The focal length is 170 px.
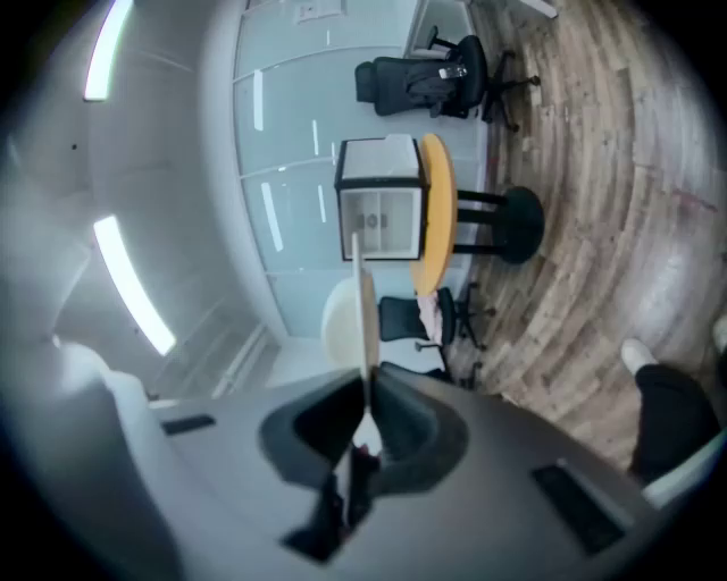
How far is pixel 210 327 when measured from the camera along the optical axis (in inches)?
65.29

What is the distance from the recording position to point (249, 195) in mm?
1404

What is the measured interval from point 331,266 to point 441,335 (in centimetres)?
127.3

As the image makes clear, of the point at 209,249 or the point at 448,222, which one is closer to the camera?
the point at 448,222

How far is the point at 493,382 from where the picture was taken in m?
1.147

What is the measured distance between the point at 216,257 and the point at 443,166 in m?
2.466

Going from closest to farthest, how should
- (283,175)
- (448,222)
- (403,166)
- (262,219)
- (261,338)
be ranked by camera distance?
(448,222) < (403,166) < (283,175) < (262,219) < (261,338)

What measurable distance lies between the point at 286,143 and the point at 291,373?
263.8cm

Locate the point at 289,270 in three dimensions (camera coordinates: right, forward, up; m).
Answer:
(-0.866, 1.833, 0.190)

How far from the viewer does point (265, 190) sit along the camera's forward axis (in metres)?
1.376

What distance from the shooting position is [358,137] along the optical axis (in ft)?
3.688

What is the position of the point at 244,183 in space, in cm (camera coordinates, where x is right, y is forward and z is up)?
(-119.9, 133.3, 103.5)

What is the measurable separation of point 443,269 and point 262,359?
265.8cm

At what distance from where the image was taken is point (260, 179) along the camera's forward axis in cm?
132.2

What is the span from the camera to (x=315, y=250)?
1687 millimetres

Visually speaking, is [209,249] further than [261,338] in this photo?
No

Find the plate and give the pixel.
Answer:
[361,297]

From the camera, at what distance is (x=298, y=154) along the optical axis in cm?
120.5
